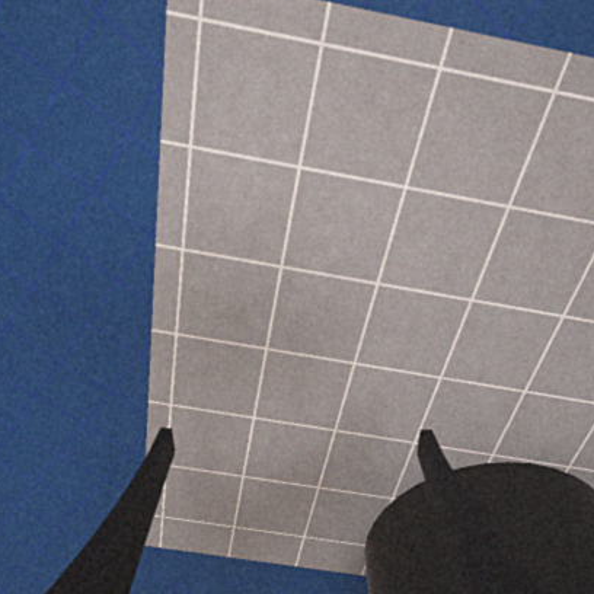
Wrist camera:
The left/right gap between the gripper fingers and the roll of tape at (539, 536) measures 7.7 centimetres right.
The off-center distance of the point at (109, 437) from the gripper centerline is 7.0 centimetres left.
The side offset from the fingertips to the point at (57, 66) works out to 6.1 centimetres left.
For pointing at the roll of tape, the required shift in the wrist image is down.
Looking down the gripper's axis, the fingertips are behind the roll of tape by 0.6 centimetres.
